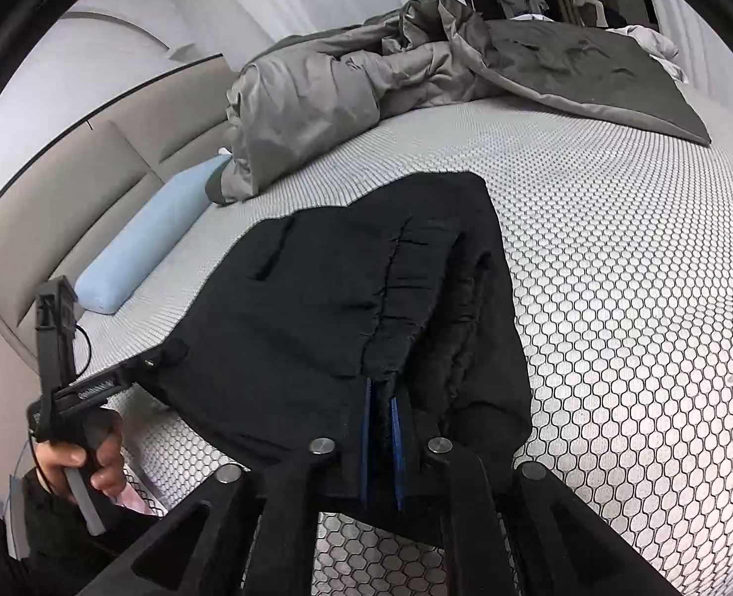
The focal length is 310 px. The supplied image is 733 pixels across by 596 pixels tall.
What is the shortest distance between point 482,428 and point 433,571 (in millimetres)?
70

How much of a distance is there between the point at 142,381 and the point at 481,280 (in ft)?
0.917

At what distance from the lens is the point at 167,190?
80.3cm

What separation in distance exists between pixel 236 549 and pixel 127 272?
859 millimetres

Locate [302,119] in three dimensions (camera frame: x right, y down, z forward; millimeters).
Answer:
(-143, -392, 578)

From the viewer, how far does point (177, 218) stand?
782 millimetres

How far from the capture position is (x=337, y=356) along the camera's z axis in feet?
0.519

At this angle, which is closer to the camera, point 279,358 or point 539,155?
point 279,358

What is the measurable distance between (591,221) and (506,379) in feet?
0.566

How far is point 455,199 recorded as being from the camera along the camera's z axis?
0.777ft

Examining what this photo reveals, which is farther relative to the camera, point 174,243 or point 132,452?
point 174,243

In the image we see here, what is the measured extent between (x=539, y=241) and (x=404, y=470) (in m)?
0.205

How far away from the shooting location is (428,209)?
0.233 m

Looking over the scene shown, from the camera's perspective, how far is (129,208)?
975 millimetres

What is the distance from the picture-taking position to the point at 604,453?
0.304 ft

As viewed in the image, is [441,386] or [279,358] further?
[279,358]

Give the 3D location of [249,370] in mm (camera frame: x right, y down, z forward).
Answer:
(-77, 46, 186)

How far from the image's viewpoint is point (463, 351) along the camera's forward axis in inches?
5.59

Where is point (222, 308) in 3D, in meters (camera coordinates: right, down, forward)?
(-0.123, 0.008, 0.239)

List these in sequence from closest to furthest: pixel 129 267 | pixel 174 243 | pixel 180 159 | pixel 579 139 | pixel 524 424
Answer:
1. pixel 524 424
2. pixel 579 139
3. pixel 129 267
4. pixel 174 243
5. pixel 180 159

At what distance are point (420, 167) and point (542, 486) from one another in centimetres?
41.2

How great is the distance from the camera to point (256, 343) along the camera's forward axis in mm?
197

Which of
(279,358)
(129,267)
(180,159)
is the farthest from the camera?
(180,159)
